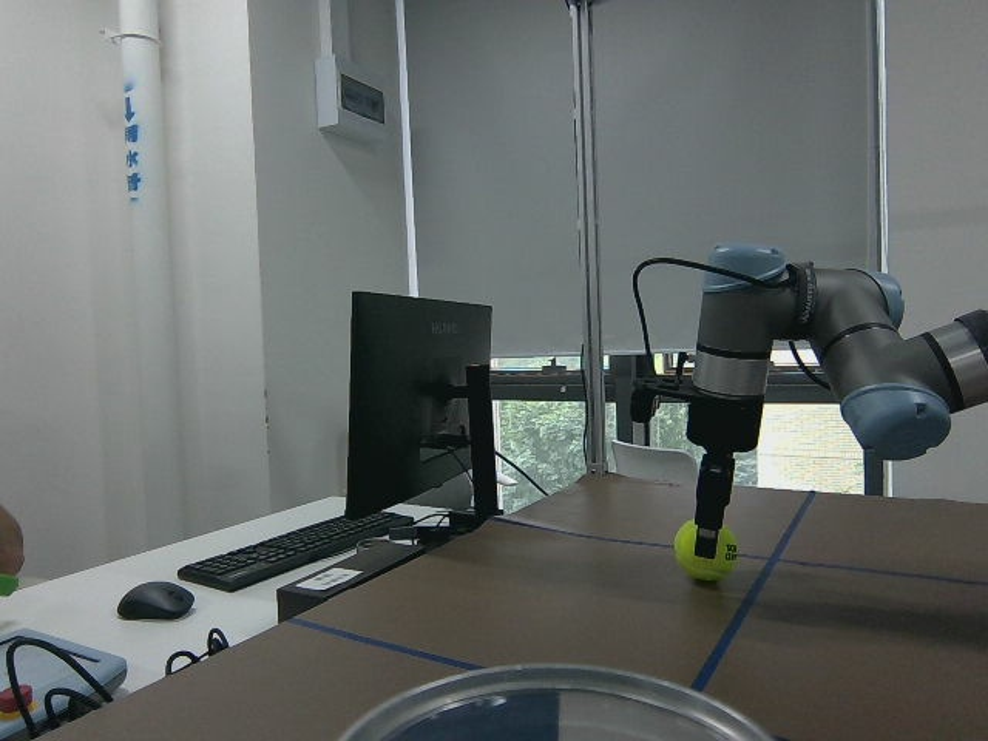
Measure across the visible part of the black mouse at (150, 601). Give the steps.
Real size ≈ 10.0 cm
Opposite edges: (121, 601), (193, 601)
Size in the image = 193 - 121 = 72 px
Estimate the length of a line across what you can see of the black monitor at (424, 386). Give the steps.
Real size ≈ 31.3 cm
Opposite edges: (422, 493), (427, 300)
Size in the image = √((427 - 422)² + (493 - 300)²) = 193 px
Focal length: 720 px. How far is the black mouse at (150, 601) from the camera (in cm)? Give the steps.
Distance = focal length · real size / size in the image = 720 · 10.0 / 72 = 100.0 cm
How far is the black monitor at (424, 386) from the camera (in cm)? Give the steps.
Distance = focal length · real size / size in the image = 720 · 31.3 / 193 = 116.8 cm
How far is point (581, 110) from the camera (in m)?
1.350
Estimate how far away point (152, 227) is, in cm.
229.4
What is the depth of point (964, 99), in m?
2.036
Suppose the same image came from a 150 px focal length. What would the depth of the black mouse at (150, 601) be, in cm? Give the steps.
Distance = focal length · real size / size in the image = 150 · 10.0 / 72 = 20.8 cm
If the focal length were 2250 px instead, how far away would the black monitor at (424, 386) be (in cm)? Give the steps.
Distance = focal length · real size / size in the image = 2250 · 31.3 / 193 = 364.9 cm
